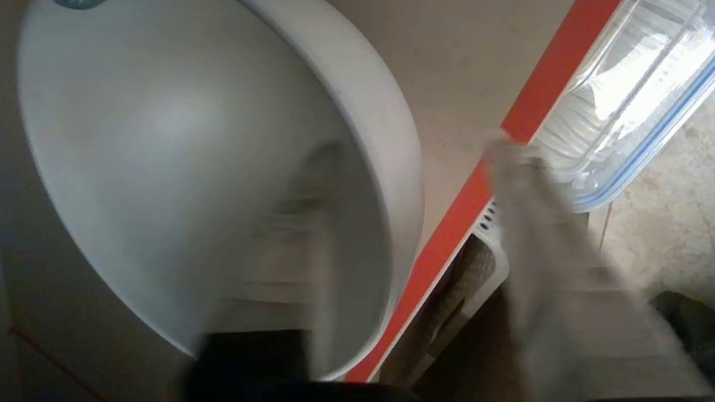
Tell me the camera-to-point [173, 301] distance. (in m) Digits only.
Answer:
0.157
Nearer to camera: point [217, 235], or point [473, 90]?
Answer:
point [473, 90]
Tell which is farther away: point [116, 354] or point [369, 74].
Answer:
point [116, 354]
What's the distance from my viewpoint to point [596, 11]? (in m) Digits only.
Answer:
0.108
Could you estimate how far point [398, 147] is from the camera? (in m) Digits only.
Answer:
0.100
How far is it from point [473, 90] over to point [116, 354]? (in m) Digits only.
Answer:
0.329
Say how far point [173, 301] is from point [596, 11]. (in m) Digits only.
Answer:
0.151
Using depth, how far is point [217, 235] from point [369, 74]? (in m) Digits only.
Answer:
0.090
